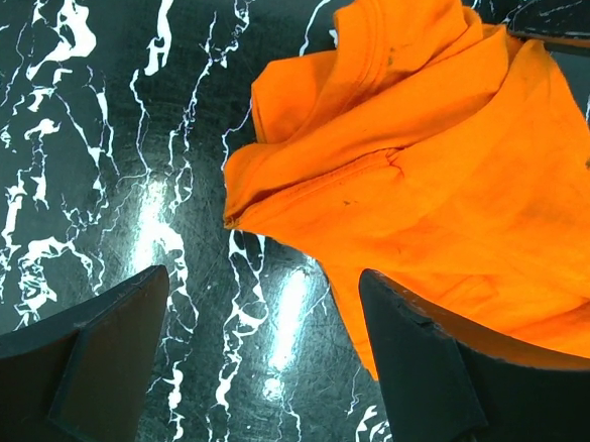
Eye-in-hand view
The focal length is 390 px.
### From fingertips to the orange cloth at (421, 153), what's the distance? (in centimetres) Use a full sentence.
The straight-line distance between the gripper tips and the orange cloth is 10.6 cm.

